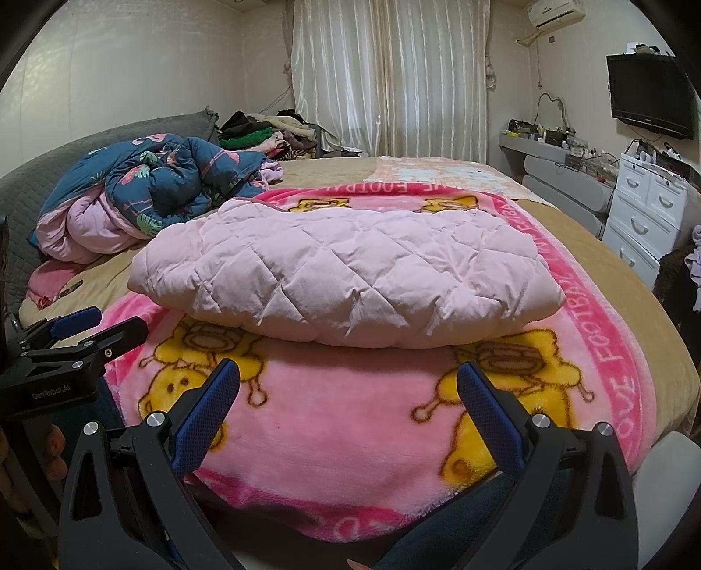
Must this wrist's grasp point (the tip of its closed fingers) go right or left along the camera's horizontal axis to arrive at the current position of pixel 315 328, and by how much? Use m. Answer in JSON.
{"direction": "left", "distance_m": 0.035}

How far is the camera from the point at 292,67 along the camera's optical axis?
2160 mm

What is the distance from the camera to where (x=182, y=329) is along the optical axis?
1.130 ft

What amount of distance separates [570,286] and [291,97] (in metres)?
3.150

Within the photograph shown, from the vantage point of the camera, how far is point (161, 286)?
0.289 metres

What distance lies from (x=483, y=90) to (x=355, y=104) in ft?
4.665

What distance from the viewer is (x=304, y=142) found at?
2340 millimetres

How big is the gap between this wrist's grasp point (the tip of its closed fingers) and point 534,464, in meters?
0.096

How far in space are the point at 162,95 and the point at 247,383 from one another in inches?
95.43

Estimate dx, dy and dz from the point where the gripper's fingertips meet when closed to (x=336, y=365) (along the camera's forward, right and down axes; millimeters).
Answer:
(156, -14, 48)

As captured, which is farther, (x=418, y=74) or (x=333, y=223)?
(x=418, y=74)

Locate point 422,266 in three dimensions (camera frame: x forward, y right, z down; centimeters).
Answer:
(28.4, 8.0, -2.3)

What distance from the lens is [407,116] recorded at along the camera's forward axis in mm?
2381

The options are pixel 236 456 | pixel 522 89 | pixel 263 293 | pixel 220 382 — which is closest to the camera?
pixel 220 382

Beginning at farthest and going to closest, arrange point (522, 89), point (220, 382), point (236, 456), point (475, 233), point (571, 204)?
point (522, 89), point (571, 204), point (475, 233), point (236, 456), point (220, 382)

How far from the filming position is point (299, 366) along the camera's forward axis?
0.288 meters

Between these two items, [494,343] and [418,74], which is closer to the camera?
[494,343]

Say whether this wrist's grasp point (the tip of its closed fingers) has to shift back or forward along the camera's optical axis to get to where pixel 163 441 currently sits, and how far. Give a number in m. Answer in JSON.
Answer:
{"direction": "back", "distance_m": 0.070}

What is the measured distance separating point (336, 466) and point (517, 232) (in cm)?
34.0

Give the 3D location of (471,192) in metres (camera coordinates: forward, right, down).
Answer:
(0.754, 0.390, -0.304)

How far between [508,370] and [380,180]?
0.986m

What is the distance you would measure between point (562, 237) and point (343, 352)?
2.190 feet

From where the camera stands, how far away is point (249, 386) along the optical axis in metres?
0.272

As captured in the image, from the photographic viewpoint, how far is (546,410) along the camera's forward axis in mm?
194

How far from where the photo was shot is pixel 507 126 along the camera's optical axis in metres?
2.243

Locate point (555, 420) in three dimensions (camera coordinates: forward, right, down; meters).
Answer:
(0.183, 0.206, 0.132)

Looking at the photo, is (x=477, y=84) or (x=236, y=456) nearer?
(x=236, y=456)
